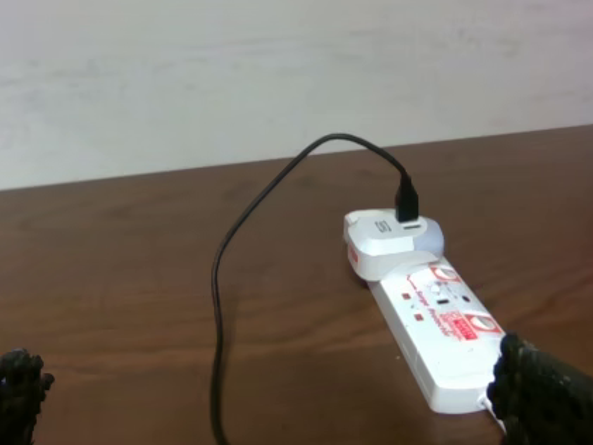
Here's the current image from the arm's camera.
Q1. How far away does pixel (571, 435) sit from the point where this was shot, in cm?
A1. 7.4cm.

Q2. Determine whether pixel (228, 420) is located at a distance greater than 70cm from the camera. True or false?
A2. False.

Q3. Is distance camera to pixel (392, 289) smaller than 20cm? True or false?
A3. False.

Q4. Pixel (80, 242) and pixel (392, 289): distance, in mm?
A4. 318mm.

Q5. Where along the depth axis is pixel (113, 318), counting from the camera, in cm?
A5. 35.6cm.

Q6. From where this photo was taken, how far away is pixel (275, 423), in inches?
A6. 10.8in.

